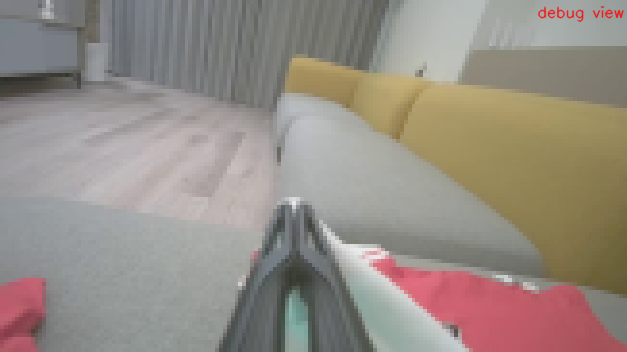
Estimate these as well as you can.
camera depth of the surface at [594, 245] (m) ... 0.62
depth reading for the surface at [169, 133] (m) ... 1.78
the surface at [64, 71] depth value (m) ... 2.06
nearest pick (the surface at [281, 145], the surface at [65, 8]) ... surface at [281, 145]
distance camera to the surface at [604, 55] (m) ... 0.99
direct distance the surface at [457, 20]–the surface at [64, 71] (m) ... 2.80
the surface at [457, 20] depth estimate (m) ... 1.90
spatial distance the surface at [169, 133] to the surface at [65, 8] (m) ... 1.75
